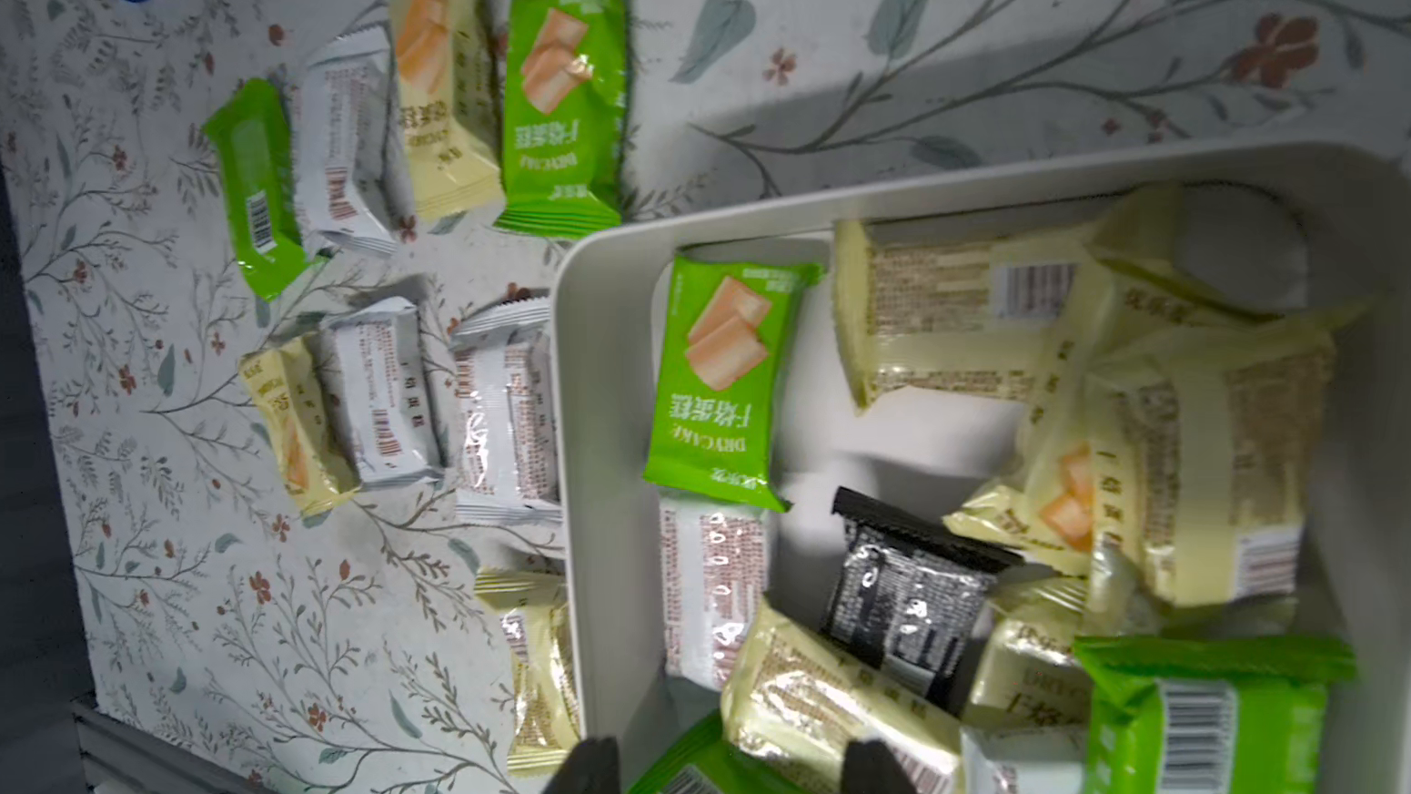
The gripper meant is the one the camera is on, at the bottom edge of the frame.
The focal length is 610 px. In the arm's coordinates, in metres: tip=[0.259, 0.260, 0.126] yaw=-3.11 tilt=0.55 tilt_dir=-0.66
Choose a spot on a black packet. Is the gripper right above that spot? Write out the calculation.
Black packet: pixel (916, 575)
Spot straight below the gripper: (874, 572)
Gap right in the image ~ 0.012 m
Gap up in the image ~ 0.001 m
Image right, in the arm's axes = (cos(yaw), sin(yaw)) = (cos(-3.11), sin(-3.11)) = (-1.000, -0.032)
Image up, in the arm's axes = (-sin(yaw), cos(yaw)) = (0.032, -1.000)
Move = gap right * image right + gap up * image up = 0.012 * (-1.000, -0.032) + 0.001 * (0.032, -1.000) = (-0.012, -0.001) m
Goal = tip + move = (0.259, 0.260) + (-0.012, -0.001) = (0.247, 0.259) m
Distance to move = sqrt((-0.012)**2 + (-0.001)**2) = 0.012 m
Lined up (within 0.02 m)? 0.012 < 0.02, so yes
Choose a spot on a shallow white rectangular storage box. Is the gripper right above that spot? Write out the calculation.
Shallow white rectangular storage box: pixel (1358, 245)
Spot straight below the gripper: (874, 572)
Gap right in the image ~ 0.096 m
Gap up in the image ~ 0.081 m
Image right, in the arm's axes = (cos(yaw), sin(yaw)) = (cos(-3.11), sin(-3.11)) = (-1.000, -0.032)
Image up, in the arm's axes = (-sin(yaw), cos(yaw)) = (0.032, -1.000)
Move = gap right * image right + gap up * image up = 0.096 * (-1.000, -0.032) + 0.081 * (0.032, -1.000) = (-0.093, -0.084) m
Goal = tip + move = (0.259, 0.260) + (-0.093, -0.084) = (0.166, 0.176) m
Distance to move = sqrt((-0.093)**2 + (-0.084)**2) = 0.125 m
Lined up (within 0.02 m)? 0.125 >= 0.02, so no
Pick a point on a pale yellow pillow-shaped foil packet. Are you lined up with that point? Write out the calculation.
Pale yellow pillow-shaped foil packet: pixel (437, 6)
Spot straight below the gripper: (874, 572)
Gap right in the image ~ -0.169 m
Gap up in the image ~ 0.175 m
Image right, in the arm's axes = (cos(yaw), sin(yaw)) = (cos(-3.11), sin(-3.11)) = (-1.000, -0.032)
Image up, in the arm's axes = (-sin(yaw), cos(yaw)) = (0.032, -1.000)
Move = gap right * image right + gap up * image up = -0.169 * (-1.000, -0.032) + 0.175 * (0.032, -1.000) = (0.175, -0.170) m
Goal = tip + move = (0.259, 0.260) + (0.175, -0.170) = (0.434, 0.090) m
Distance to move = sqrt(0.175**2 + (-0.170)**2) = 0.244 m
Lined up (within 0.02 m)? 0.244 >= 0.02, so no
